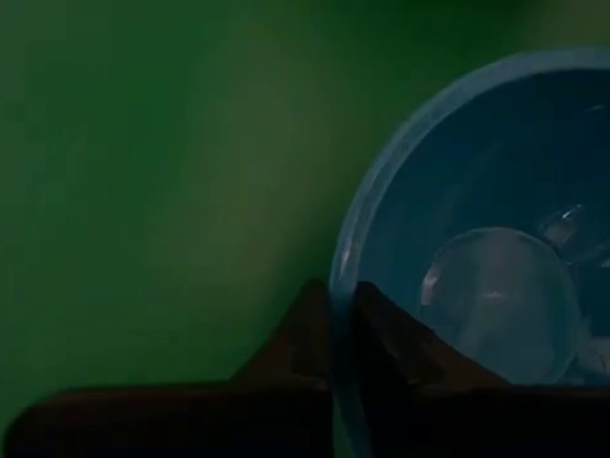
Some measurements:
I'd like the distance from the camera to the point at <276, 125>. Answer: about 17.5 cm
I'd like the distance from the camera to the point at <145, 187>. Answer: about 15.5 cm
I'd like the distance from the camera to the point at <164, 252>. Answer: about 15.0 cm
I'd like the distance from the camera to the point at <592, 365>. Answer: about 13.5 cm
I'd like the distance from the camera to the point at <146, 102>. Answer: about 16.4 cm
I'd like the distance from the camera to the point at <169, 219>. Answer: about 15.3 cm
